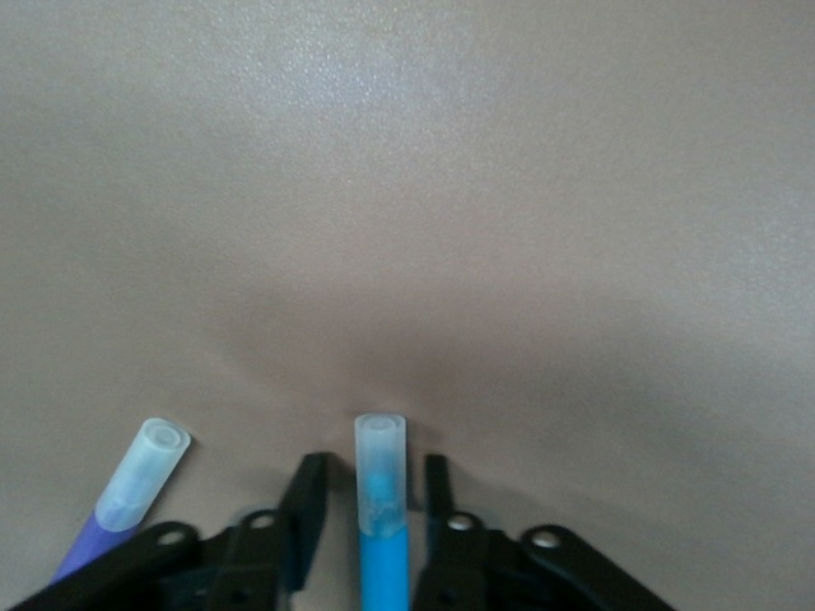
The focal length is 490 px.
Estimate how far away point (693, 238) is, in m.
0.137
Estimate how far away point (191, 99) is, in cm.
14.3
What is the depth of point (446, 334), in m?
0.148
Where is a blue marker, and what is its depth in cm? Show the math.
Pixel: (380, 432)
Edges: (358, 512), (405, 511)
Apparent span = √((405 − 358)² + (512 − 511)²) = 47 px
Real span ≈ 1.5 cm
Depth = focal length × real span / apparent span = 490 × 1.5 / 47 = 15.6 cm
